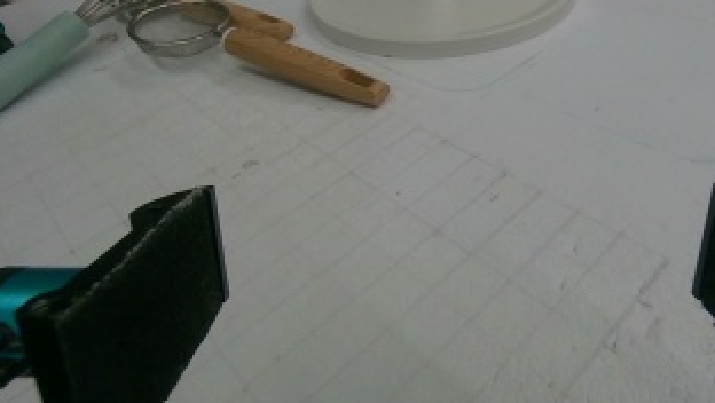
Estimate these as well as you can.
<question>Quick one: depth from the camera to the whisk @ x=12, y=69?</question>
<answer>approximately 13.9 in</answer>
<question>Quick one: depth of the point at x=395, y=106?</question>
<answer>approximately 11.1 in</answer>
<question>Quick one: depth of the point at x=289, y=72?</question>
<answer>approximately 12.0 in</answer>
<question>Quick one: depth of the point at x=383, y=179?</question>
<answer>approximately 9.4 in</answer>
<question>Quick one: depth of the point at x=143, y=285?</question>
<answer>approximately 2.7 in</answer>
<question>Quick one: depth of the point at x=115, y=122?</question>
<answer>approximately 12.5 in</answer>
